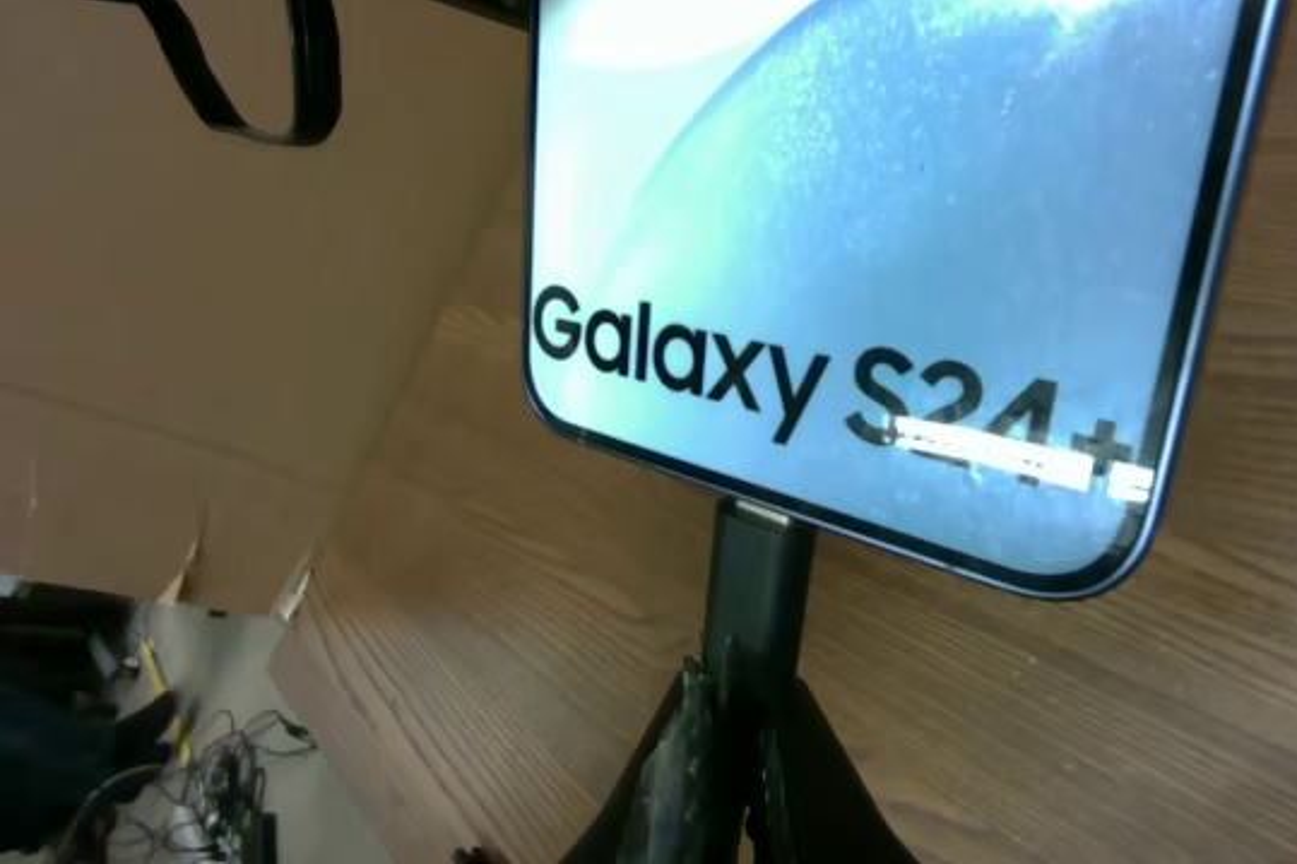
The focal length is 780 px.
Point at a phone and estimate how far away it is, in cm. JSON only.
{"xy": [884, 193], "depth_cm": 7.0}
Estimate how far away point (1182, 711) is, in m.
0.337
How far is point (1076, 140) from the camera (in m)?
0.062
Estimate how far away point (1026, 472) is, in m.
0.067
